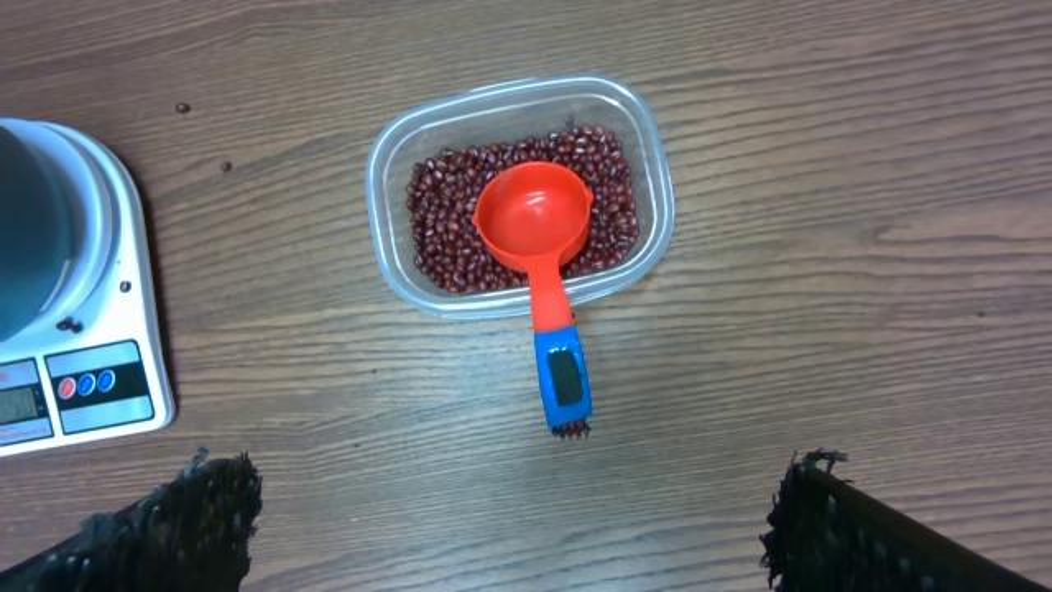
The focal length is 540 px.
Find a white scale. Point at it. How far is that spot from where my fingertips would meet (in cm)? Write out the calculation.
Where the fingertips would meet: pixel (520, 489), depth ≈ 9.5 cm
White scale: pixel (86, 392), depth ≈ 35.5 cm
Ahead = object depth - fingertip depth = 35.5 - 9.5 = 26.0 cm
Right of the fingertips ≈ -29.2 cm
Down from the fingertips ≈ 3.1 cm
Distance = sqrt(ahead^2 + right^2 + down^2) = sqrt(26.0^2 + (-29.2)^2 + 3.1^2) = 39.2 cm
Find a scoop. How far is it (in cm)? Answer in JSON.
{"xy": [531, 216], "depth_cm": 31.6}
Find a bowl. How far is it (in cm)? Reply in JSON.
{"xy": [505, 112], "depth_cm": 29.3}
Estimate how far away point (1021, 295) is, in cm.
32.2
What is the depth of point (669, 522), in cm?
33.4
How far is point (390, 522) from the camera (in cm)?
35.1
